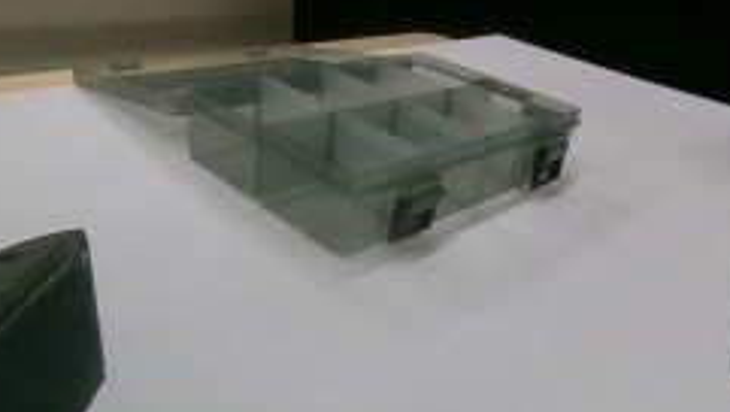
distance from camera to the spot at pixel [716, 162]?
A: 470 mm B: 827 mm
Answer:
A: 470 mm
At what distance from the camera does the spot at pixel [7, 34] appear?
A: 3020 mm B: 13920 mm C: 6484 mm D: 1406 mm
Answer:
D: 1406 mm
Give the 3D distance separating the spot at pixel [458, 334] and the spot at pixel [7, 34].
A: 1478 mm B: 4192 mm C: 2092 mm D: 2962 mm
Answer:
A: 1478 mm
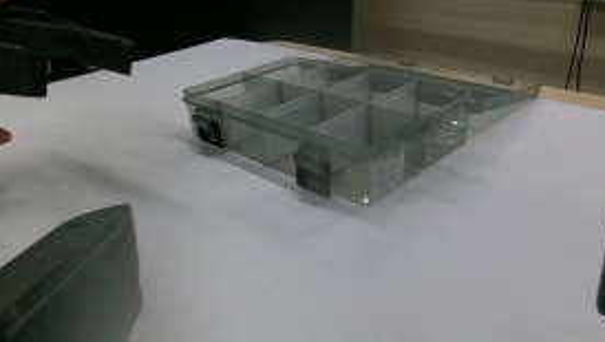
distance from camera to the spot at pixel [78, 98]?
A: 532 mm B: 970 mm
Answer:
A: 532 mm
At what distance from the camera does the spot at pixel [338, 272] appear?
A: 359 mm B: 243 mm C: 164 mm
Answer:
B: 243 mm
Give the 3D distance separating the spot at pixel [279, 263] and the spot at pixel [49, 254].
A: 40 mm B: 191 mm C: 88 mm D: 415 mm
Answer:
B: 191 mm
